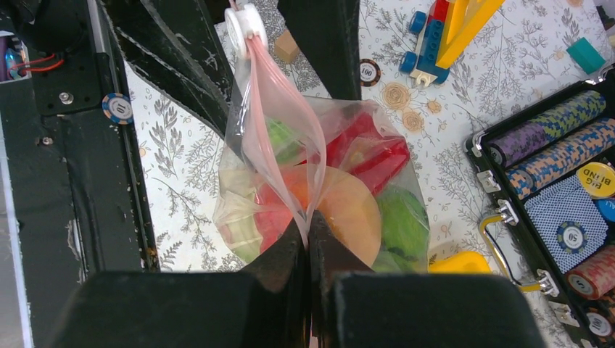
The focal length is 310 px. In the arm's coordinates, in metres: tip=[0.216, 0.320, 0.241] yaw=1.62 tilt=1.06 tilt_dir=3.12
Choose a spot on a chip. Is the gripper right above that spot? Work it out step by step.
Chip: at (370, 72)
Going straight down, the gripper lands at: (289, 228)
Offset right in the image ≈ 0.109 m
Offset up in the image ≈ 0.207 m
Image right, in the arm's axes = (cos(yaw), sin(yaw)) = (cos(1.62), sin(1.62)) = (-0.049, 0.999)
Image up, in the arm's axes = (-sin(yaw), cos(yaw)) = (-0.999, -0.049)
Move = offset right × image right + offset up × image up = 0.109 × (-0.049, 0.999) + 0.207 × (-0.999, -0.049) = (-0.212, 0.099) m
New position = tip + move = (0.216, 0.320) + (-0.212, 0.099) = (0.004, 0.419) m
Length of the move = √((-0.212)² + 0.099²) = 0.234 m
Lined up (within 0.02 m)? 0.234 ≥ 0.02, so no
